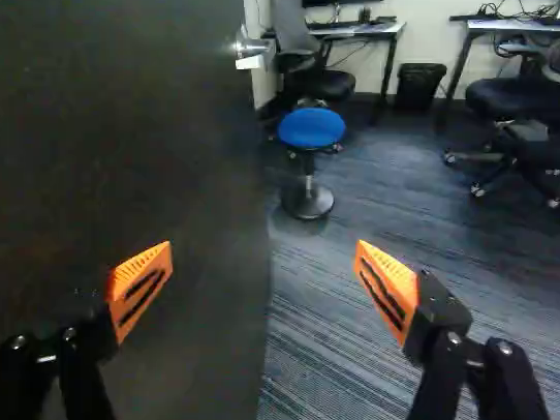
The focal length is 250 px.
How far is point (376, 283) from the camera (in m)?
0.151
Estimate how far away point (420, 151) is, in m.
1.834
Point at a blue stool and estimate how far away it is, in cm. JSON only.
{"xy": [310, 126], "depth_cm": 116.6}
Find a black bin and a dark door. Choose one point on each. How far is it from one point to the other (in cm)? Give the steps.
Black bin: pixel (421, 86), depth: about 215.3 cm
Dark door: pixel (113, 99), depth: about 17.7 cm
Offset in the image plane: about 176.1 cm
Depth offset = 215.3 - 17.7 = 197.6 cm
Straight-line distance = sqrt(offset in the image plane^2 + depth offset^2) = sqrt(176.1^2 + 197.6^2) = 264.7 cm
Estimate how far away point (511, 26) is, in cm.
153.2
